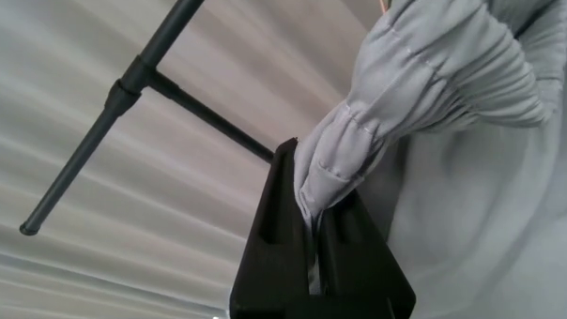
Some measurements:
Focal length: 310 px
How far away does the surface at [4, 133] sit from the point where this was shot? The z-distance from the camera to the surface at [4, 133] is 35.3 inches.
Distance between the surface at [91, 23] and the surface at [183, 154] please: Straight-line distance, the surface at [91, 23] to the surface at [183, 154]: 20.3 inches.
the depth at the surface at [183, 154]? From the look of it, the surface at [183, 154] is 45.6 inches from the camera.
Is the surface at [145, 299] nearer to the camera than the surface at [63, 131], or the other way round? Of the surface at [145, 299] and the surface at [63, 131], the one nearer the lens is the surface at [63, 131].
